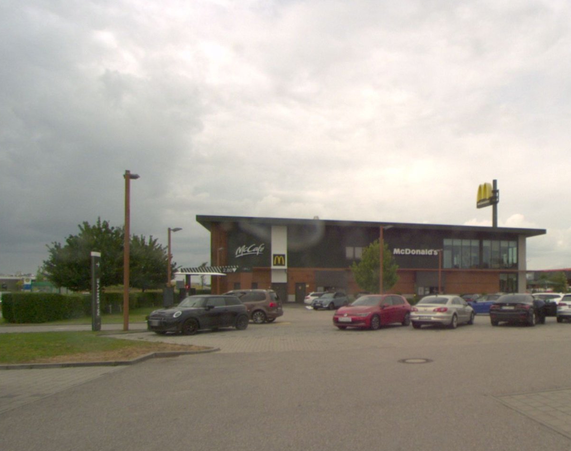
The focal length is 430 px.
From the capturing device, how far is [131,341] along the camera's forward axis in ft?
52.1

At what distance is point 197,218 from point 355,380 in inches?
1657

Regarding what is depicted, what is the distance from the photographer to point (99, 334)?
17434mm

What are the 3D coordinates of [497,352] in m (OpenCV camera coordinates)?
(5.20, 3.09, 9.50)

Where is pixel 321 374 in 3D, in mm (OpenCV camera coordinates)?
(697, 2876, 8233)

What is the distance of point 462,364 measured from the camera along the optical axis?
8.16 m

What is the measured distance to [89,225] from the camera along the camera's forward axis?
3523 cm

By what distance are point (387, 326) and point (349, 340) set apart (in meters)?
5.37

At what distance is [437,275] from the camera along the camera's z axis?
158ft

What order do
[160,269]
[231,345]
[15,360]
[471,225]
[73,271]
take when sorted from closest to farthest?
[15,360] → [231,345] → [73,271] → [160,269] → [471,225]

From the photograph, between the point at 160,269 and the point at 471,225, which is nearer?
the point at 160,269

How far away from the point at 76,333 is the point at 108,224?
17153 millimetres

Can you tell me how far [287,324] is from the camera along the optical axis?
70.7ft

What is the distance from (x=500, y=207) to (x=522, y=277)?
2070 centimetres

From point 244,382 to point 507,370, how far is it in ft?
16.2

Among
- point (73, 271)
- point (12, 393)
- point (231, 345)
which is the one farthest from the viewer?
point (73, 271)

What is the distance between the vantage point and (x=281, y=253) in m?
49.8

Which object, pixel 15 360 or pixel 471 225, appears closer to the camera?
pixel 15 360

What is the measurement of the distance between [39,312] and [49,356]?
47.1 feet

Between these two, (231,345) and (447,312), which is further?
(447,312)

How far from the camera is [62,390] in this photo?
27.7 ft

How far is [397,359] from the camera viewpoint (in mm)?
9537

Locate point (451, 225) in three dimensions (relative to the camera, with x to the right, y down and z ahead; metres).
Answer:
(19.44, -0.34, 48.51)
